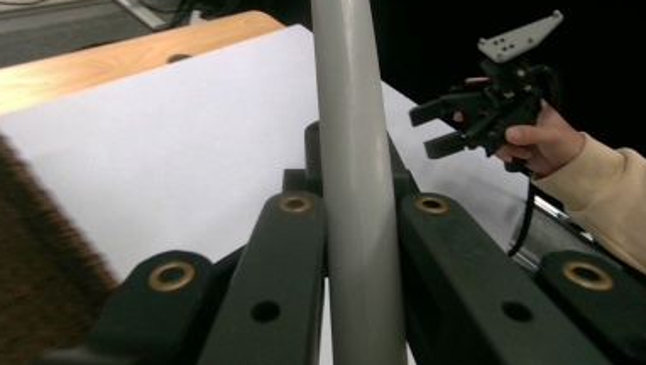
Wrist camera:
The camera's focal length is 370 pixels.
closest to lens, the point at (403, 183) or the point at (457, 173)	point at (403, 183)
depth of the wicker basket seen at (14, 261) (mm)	283
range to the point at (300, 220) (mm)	78
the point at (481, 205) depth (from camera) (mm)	508
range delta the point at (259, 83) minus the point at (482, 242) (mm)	469
